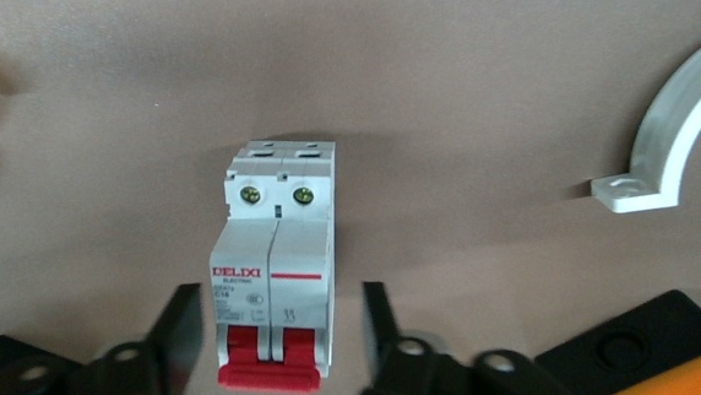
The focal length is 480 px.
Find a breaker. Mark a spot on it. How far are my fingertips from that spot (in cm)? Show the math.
Where the fingertips would meet: pixel (280, 304), depth ≈ 16.4 cm
Breaker: pixel (272, 258), depth ≈ 14.3 cm
Forward = object depth - fingertip depth = 14.3 - 16.4 = -2.1 cm
Right of the fingertips ≈ -0.1 cm
Down from the fingertips ≈ -2.2 cm
Straight-line distance = √(forward² + right² + down²) = √((-2.1)² + (-0.1)² + (-2.2)²) = 3.0 cm
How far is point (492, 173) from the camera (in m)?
0.19
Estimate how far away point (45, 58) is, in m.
0.20
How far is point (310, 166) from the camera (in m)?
0.17
